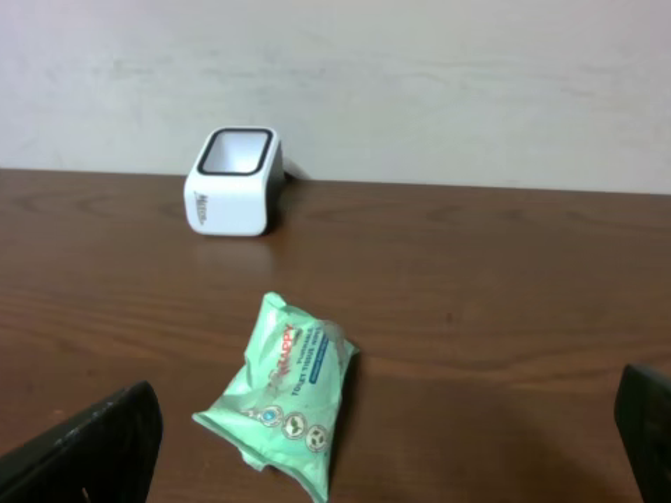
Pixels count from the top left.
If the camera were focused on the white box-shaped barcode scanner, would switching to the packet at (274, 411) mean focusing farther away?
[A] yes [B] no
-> [B]
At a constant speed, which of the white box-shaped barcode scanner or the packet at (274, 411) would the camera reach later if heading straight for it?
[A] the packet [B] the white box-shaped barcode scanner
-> [B]
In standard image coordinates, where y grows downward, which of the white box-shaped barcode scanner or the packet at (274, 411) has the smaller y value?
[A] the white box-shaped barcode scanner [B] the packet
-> [A]
